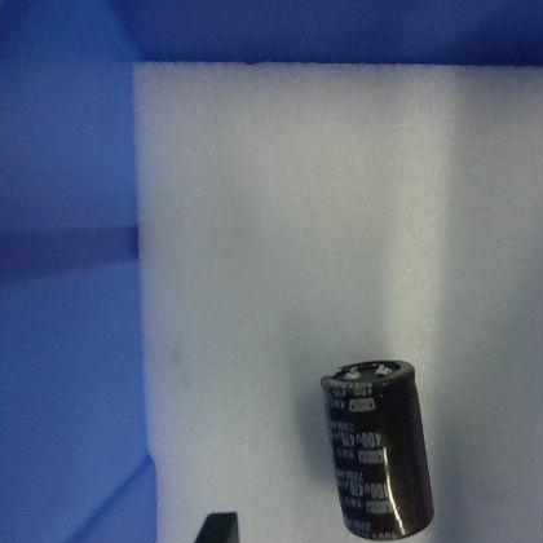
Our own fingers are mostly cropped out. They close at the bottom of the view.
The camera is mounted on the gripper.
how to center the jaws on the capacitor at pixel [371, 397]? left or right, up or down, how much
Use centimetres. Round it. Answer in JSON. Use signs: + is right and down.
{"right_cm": 0, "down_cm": -3}
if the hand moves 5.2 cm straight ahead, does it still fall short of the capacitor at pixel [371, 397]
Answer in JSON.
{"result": false}
